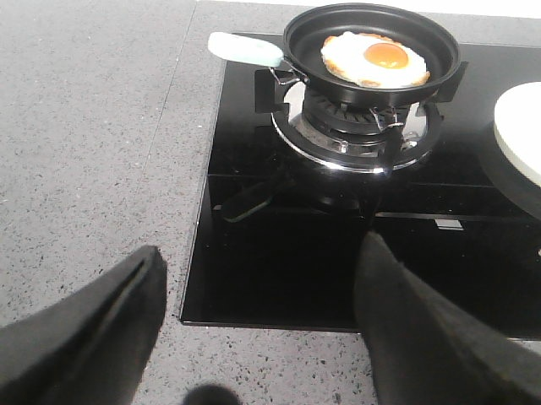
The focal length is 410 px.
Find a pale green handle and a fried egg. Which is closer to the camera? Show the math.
Pale green handle: pixel (230, 46), depth ≈ 32.6 cm
Fried egg: pixel (365, 59), depth ≈ 39.5 cm
Comparison: 32.6 < 39.5
Answer: pale green handle
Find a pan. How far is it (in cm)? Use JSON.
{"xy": [410, 29], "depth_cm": 43.4}
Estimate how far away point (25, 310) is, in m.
0.30
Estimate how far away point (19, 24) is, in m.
0.57
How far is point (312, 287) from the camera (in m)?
0.32
